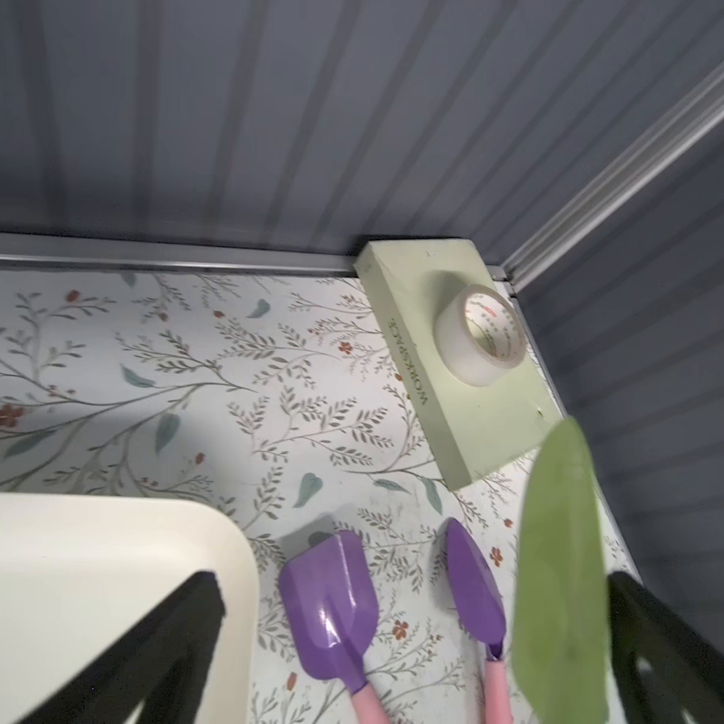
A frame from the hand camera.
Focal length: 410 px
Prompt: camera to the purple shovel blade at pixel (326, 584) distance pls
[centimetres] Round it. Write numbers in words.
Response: Thirty-one centimetres.

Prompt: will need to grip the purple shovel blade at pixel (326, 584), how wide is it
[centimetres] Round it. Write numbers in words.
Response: Seven centimetres.

